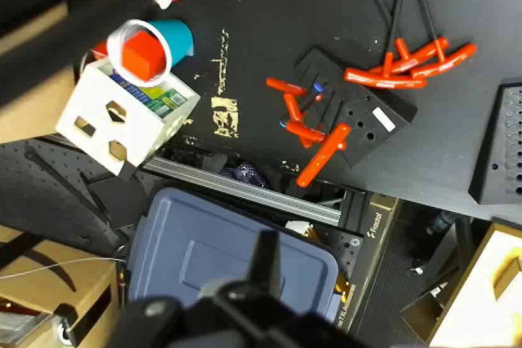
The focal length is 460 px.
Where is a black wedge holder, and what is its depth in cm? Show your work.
Position in the image: (516, 146)
Endpoints: (511, 83), (516, 203)
Size in pixels = sqrt((516 - 511)^2 + (203 - 83)^2) = 120 px
True size: about 19.8 cm
Distance = focal length * true size / size in pixels = 460 * 19.8 / 120 = 75.9 cm
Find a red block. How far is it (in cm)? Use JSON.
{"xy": [142, 54], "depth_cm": 67.5}
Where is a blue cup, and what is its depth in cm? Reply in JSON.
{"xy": [177, 38], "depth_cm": 72.6}
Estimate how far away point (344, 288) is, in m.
0.838
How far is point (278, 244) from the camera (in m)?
0.149
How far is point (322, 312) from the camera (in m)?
0.826
